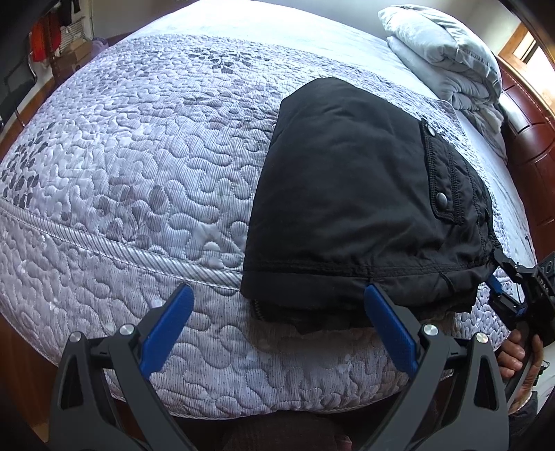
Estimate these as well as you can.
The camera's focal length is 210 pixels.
Give the range difference of pixel [456, 244] relative to pixel [358, 234]. In meters, please. A rough figure will do. Leave out the unit. -> 0.03
Give the range difference of pixel [150, 251] relative to pixel [272, 285]. In meters, please. A rough figure will do. Leave out the unit. -> 0.03
If I'm looking through this camera, how far away is pixel [407, 195], in meters? A rough figure will do. Leave out the unit. -> 0.15
How far off is pixel [453, 210] from whoever took this picture, in meters? A rough figure will do. Leave out the unit. -> 0.17
